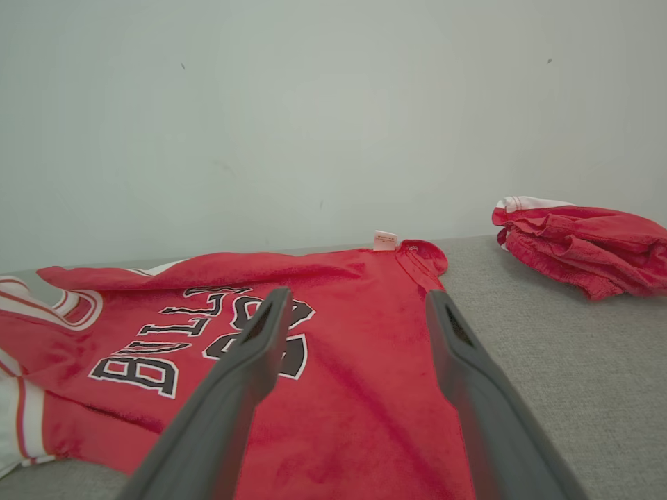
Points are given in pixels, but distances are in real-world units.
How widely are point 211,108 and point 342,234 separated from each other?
310mm

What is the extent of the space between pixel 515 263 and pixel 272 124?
1.437ft

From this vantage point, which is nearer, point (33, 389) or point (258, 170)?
point (33, 389)

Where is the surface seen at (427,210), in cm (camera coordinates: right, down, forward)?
(17.4, -7.2, 62.2)

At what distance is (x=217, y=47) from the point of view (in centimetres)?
54.0

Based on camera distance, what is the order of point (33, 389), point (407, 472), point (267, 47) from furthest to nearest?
point (267, 47)
point (33, 389)
point (407, 472)

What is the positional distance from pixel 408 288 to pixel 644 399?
0.19 m

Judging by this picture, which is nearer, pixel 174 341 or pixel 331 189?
pixel 174 341

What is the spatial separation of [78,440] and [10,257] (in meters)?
0.80

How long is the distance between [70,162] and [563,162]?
0.89 meters

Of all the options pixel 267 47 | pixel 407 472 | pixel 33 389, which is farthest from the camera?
pixel 267 47

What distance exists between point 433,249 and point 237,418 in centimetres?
33.1

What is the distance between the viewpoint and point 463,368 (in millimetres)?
76

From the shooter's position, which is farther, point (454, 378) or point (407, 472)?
point (407, 472)

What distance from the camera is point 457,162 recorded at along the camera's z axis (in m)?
0.58

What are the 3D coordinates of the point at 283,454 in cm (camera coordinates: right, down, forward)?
(-2.9, 11.9, 20.2)

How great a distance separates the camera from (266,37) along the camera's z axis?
1.723ft

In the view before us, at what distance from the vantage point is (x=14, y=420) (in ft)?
0.74

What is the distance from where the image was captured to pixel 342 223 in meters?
0.65

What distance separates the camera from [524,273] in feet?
1.09

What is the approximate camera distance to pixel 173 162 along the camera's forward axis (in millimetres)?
634

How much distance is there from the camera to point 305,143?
1.945 ft

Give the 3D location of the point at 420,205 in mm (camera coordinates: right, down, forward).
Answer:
(159, -81, 620)
